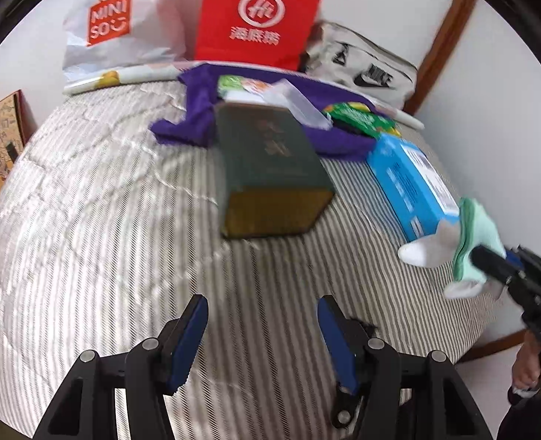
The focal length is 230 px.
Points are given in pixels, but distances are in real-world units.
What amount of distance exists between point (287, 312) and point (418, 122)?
67.2cm

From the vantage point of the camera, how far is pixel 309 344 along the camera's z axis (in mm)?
148

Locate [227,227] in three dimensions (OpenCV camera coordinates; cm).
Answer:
(-3.1, 0.5, 16.4)

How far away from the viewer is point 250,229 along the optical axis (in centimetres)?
17.3

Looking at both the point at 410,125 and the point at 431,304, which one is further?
the point at 410,125

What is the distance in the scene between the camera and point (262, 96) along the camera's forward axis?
0.893 feet

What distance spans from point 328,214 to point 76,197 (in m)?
0.256

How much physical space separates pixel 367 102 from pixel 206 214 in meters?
0.435

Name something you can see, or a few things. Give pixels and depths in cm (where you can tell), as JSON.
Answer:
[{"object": "blue tissue pack", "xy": [411, 180], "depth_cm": 23.1}, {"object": "glove", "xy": [463, 240]}, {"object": "dark green box", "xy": [270, 165], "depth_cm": 14.9}]

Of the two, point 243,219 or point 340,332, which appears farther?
point 243,219

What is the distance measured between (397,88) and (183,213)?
610 mm

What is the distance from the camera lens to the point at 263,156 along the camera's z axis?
0.153 meters

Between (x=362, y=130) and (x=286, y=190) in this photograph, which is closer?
(x=286, y=190)

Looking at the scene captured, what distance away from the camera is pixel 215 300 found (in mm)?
150

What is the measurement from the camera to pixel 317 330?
15.6cm

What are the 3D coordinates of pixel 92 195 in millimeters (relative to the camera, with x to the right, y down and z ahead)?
(-169, -28, 168)

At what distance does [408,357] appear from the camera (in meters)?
0.064

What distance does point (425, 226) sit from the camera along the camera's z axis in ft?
0.702
